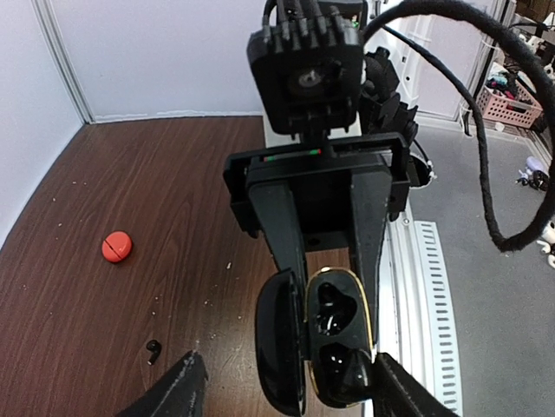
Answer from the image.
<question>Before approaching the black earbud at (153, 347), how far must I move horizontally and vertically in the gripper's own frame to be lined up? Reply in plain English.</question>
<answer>It's 168 millimeters left and 192 millimeters down.</answer>
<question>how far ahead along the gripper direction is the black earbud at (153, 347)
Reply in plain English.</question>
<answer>157 millimeters forward.</answer>
